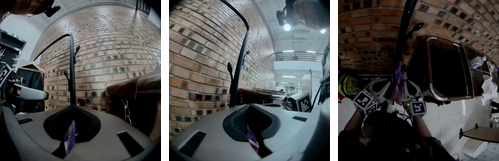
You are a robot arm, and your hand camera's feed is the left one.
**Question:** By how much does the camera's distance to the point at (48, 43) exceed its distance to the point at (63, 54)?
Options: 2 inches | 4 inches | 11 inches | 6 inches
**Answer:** 11 inches

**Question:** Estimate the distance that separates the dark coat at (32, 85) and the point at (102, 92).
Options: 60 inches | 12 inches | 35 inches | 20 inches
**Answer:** 35 inches

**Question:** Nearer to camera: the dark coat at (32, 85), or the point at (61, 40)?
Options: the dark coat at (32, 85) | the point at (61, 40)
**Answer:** the dark coat at (32, 85)

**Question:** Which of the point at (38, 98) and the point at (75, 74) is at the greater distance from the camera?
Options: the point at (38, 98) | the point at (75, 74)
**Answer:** the point at (75, 74)

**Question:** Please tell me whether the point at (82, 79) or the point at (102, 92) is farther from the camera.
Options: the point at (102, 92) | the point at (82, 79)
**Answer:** the point at (82, 79)

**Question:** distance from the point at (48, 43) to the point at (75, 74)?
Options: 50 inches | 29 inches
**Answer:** 50 inches

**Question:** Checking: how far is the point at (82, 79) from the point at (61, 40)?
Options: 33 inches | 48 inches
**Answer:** 33 inches

